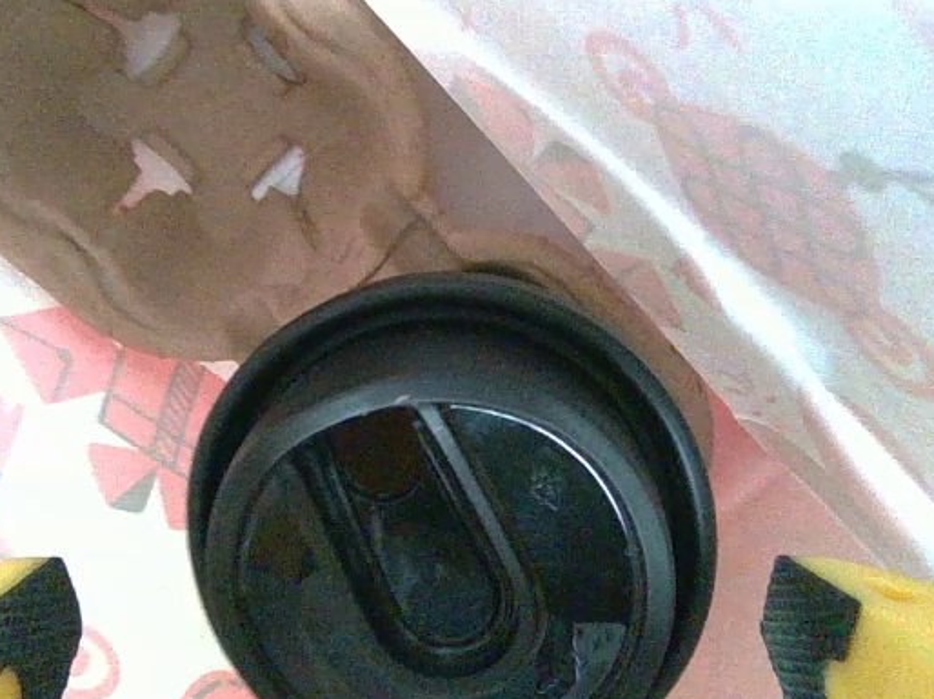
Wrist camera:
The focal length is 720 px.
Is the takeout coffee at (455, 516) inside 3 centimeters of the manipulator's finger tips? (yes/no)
yes
